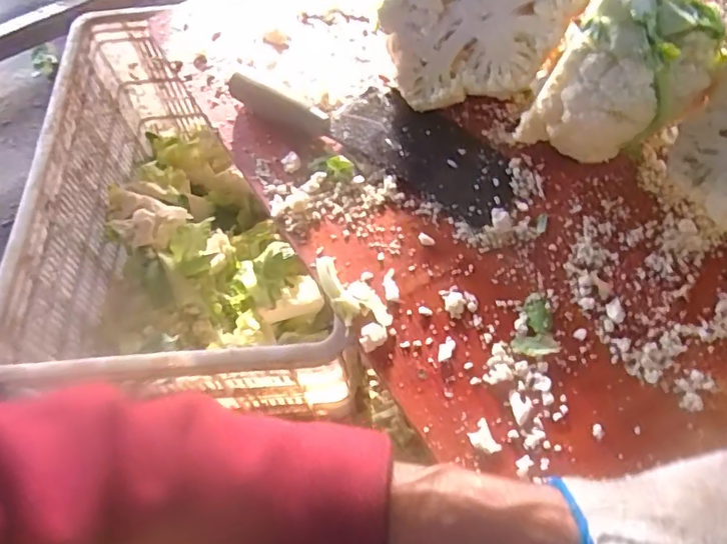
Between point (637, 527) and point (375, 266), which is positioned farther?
point (375, 266)

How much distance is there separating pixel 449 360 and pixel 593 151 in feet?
0.608

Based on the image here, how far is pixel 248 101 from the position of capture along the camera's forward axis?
520 millimetres

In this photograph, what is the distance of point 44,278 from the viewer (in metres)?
0.618

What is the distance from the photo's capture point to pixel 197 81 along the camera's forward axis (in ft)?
1.785

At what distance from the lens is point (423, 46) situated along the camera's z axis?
473 mm

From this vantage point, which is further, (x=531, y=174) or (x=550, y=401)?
(x=531, y=174)

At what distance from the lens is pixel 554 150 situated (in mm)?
462

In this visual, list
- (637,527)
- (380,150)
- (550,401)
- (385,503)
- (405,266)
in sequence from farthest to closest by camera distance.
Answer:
(380,150), (405,266), (550,401), (385,503), (637,527)

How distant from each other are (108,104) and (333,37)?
0.415 metres

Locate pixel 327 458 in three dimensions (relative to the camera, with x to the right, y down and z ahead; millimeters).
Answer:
(-17, 91, 276)

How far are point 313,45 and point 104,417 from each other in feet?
1.376

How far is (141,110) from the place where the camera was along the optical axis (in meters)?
0.891

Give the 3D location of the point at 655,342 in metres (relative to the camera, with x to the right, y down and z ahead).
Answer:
(0.198, 0.048, 0.387)

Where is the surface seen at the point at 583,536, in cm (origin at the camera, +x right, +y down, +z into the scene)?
(9.0, 10.8, 23.3)

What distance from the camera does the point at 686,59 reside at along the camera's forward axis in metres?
0.389

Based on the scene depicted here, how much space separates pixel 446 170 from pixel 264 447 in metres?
0.274

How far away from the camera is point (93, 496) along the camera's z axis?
0.798 feet

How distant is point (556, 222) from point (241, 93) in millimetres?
301

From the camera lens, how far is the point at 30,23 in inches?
38.98

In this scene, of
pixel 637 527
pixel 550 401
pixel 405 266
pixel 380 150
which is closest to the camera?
pixel 637 527

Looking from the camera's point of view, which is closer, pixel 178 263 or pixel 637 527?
pixel 637 527

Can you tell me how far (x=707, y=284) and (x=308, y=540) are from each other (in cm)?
32.6
